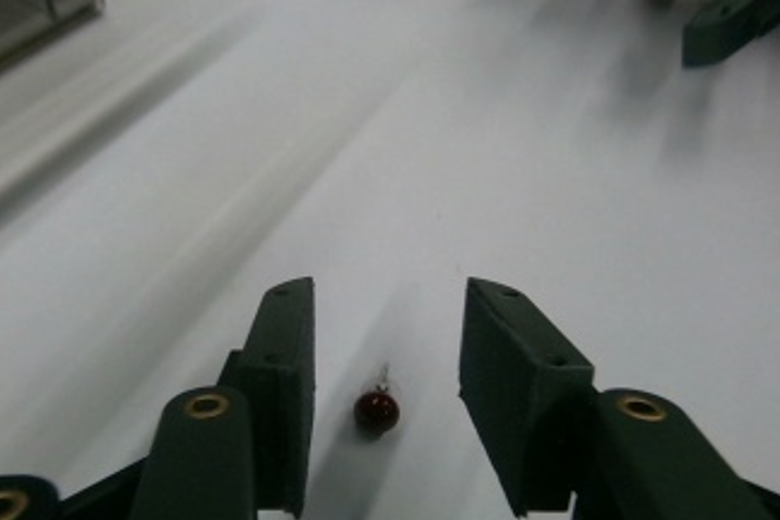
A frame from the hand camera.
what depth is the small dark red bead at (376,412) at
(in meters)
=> Approx. 0.130 m.
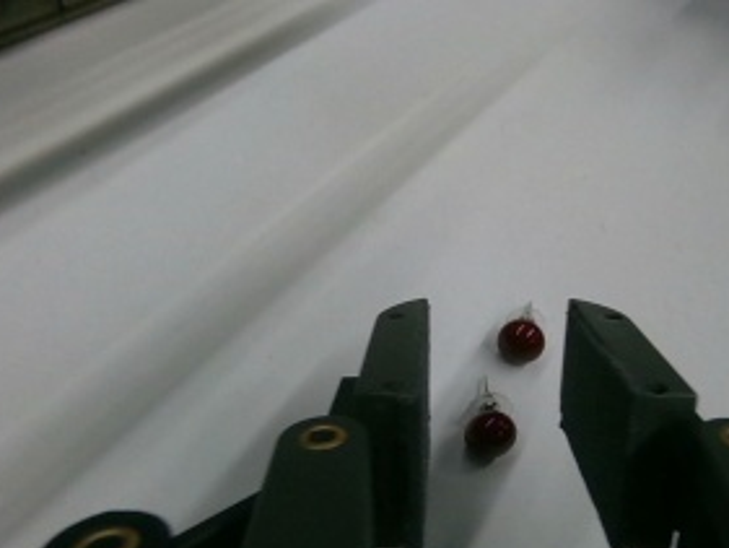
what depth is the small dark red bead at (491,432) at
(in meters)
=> Approx. 0.124 m.
